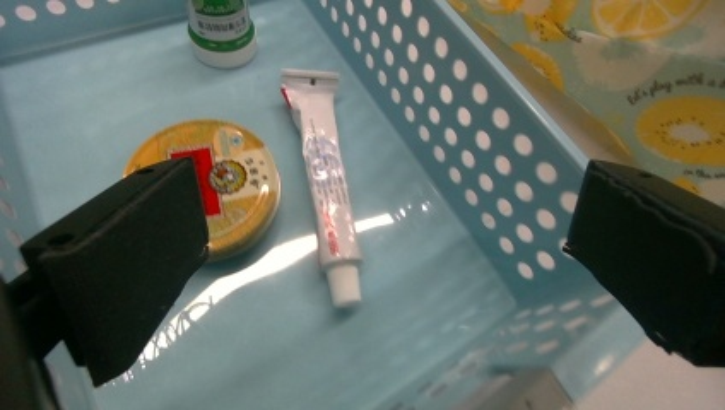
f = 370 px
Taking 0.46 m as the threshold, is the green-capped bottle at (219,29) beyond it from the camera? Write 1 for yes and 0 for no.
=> 0
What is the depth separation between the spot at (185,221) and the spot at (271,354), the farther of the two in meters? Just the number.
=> 0.092
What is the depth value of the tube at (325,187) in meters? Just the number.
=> 0.186
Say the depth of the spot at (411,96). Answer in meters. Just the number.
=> 0.205
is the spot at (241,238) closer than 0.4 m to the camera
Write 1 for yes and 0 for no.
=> 1
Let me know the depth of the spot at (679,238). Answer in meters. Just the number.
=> 0.060
